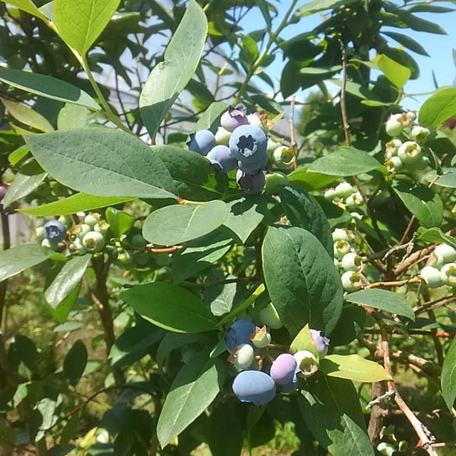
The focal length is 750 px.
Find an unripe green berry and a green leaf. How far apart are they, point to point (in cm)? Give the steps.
Unripe green berry: pixel (244, 356), depth ≈ 29.3 cm
Green leaf: pixel (103, 163), depth ≈ 29.0 cm
Difference across the image ≈ 9.2 cm
Depth difference = 29.3 - 29.0 = 0.3 cm
Straight-line distance = √(difference across the image² + depth difference²) = √(9.2² + 0.3²) = 9.2 cm
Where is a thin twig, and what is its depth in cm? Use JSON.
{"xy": [405, 407], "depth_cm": 30.0}
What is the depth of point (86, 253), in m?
0.383
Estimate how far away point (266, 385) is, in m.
0.285
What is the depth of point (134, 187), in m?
0.294
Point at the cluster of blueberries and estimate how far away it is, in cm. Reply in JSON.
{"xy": [275, 371], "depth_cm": 28.9}
